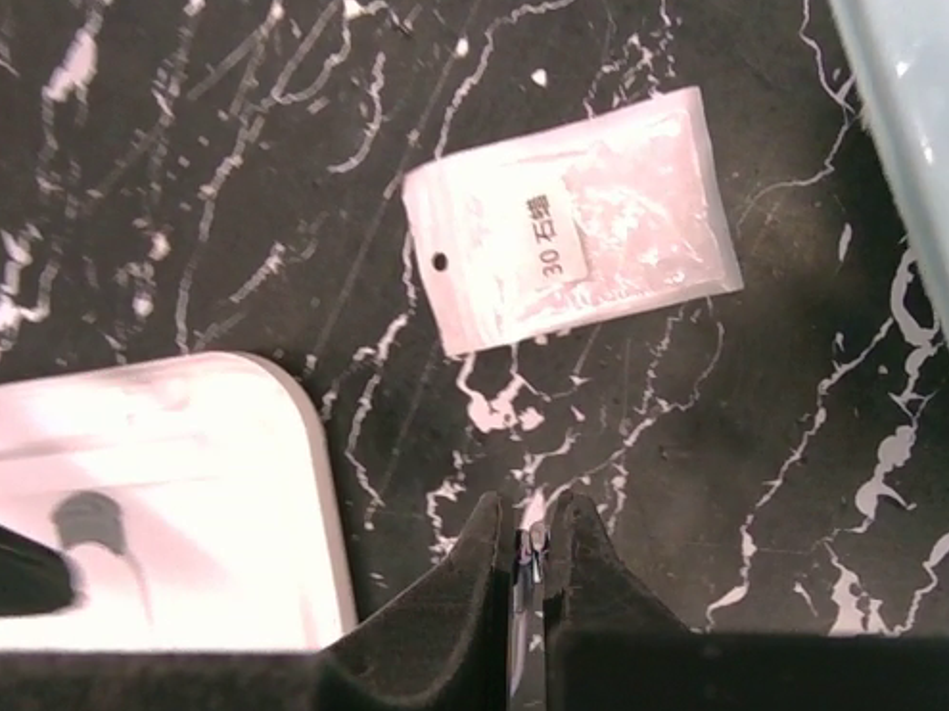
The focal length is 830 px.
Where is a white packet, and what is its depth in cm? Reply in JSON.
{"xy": [566, 217], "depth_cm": 24.5}
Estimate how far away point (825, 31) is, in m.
0.228
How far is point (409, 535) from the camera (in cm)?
28.0
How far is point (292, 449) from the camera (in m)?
0.276
